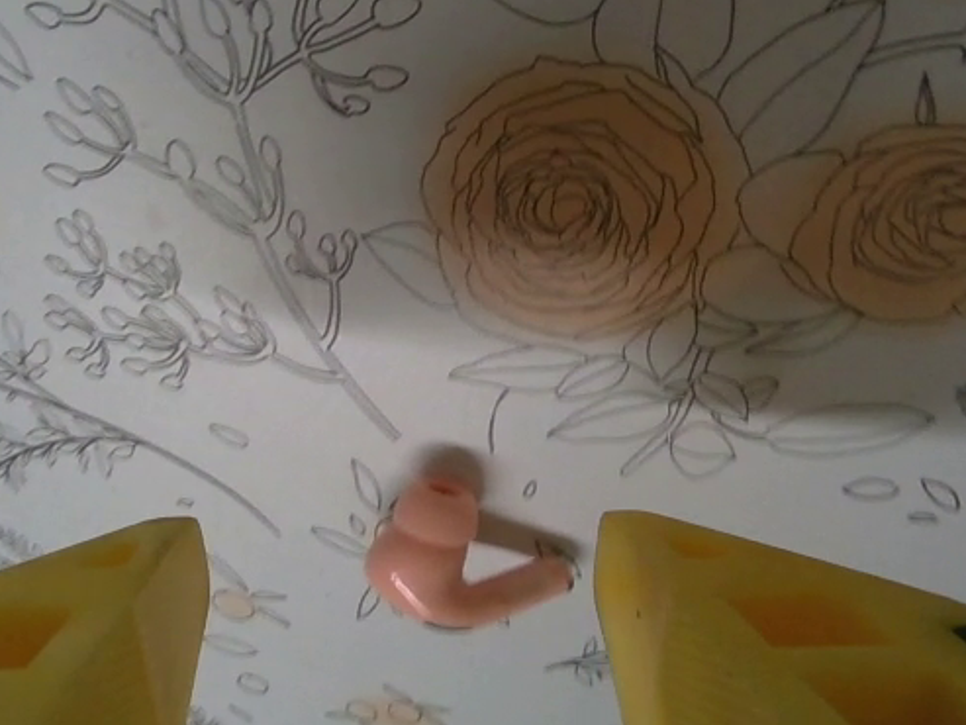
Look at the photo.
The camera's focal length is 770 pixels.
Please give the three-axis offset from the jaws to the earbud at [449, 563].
0.8 cm to the right, 1.9 cm down, 1.6 cm forward
